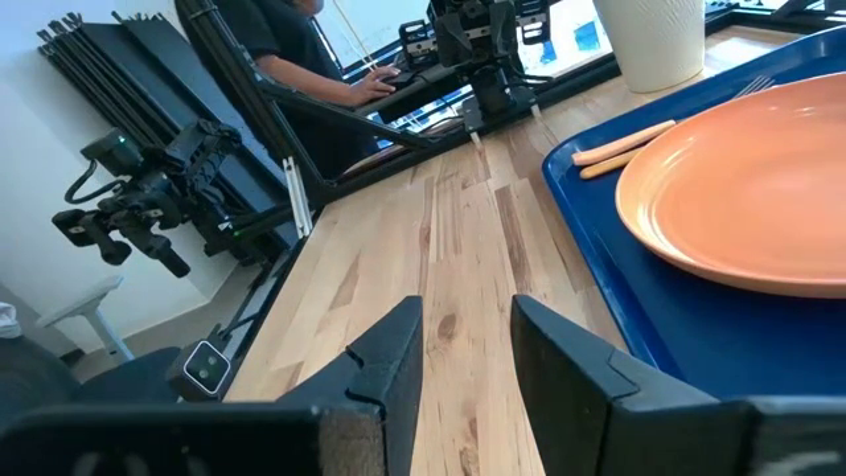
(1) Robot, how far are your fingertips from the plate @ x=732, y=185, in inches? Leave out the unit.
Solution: 13.1
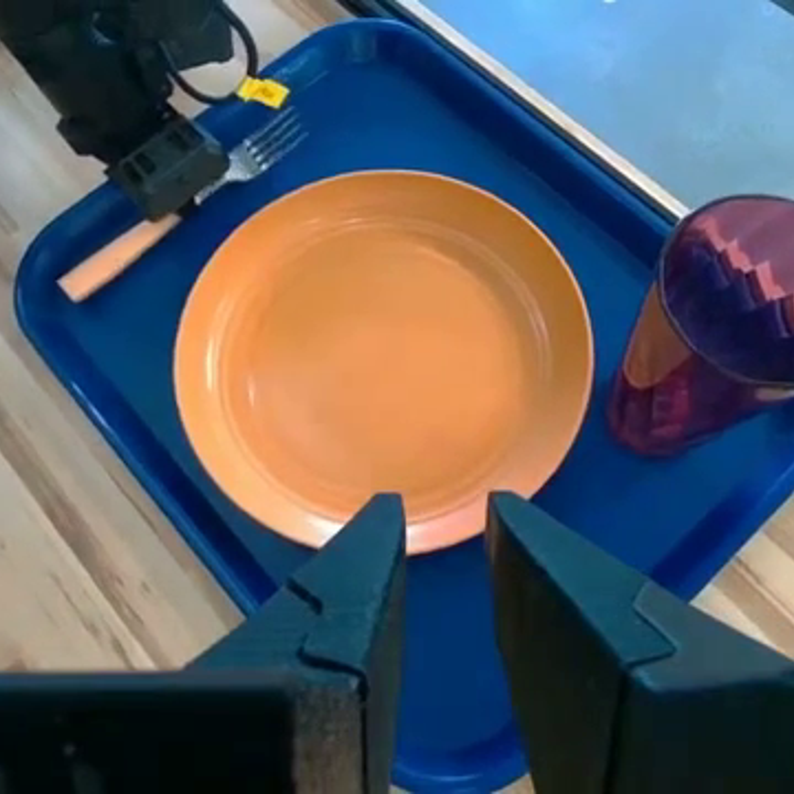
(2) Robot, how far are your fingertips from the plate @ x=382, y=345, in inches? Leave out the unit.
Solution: 14.0
